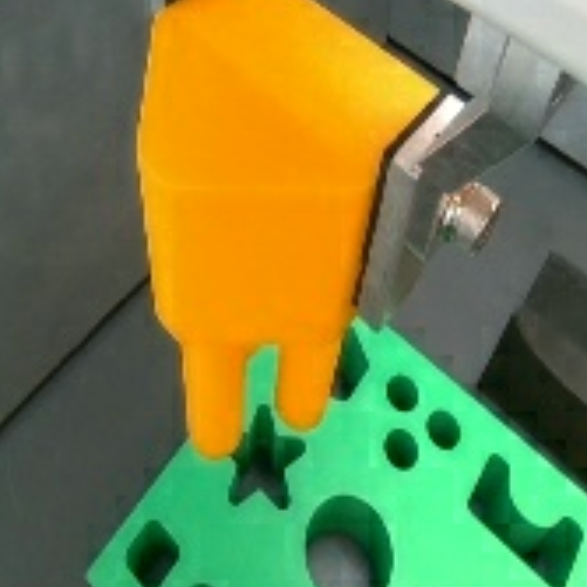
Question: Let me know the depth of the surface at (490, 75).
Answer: roughly 10.0 centimeters

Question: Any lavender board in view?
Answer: no

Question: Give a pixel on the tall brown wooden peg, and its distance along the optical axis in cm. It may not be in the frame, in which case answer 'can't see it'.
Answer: can't see it

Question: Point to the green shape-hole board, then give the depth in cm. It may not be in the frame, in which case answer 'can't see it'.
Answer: (230, 553), 32.8 centimeters

